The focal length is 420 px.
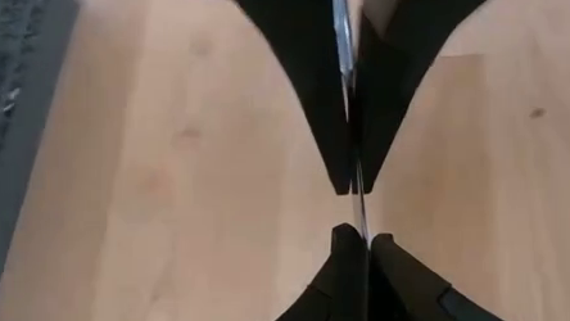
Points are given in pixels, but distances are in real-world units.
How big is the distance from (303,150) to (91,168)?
0.122m

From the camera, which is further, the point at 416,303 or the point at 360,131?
the point at 360,131

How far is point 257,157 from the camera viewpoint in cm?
20.9

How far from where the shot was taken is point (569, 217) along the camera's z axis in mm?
153

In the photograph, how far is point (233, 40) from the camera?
0.777ft

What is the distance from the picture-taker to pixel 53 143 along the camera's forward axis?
10.14 inches

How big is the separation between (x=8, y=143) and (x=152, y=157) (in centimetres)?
8.5

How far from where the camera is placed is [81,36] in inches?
10.91

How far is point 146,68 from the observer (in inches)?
9.90

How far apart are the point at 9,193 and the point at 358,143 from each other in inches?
8.56

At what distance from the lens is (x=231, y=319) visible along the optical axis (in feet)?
0.618

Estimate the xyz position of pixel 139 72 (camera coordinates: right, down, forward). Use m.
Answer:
(-0.082, -0.050, 0.252)

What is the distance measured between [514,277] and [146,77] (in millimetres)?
215

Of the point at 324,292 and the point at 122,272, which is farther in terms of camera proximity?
the point at 122,272

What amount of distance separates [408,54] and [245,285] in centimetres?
13.4

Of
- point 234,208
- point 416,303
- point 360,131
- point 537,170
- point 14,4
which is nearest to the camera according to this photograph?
point 416,303

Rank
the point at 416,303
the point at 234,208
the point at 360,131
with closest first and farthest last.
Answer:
the point at 416,303 → the point at 360,131 → the point at 234,208

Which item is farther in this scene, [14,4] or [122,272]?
[14,4]

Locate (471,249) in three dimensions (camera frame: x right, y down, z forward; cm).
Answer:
(7.7, 3.7, 16.2)

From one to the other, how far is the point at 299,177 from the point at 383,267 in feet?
0.387

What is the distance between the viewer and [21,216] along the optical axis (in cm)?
24.8

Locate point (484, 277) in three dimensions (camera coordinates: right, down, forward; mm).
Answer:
(81, 47, 157)

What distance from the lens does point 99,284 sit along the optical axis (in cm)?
21.8
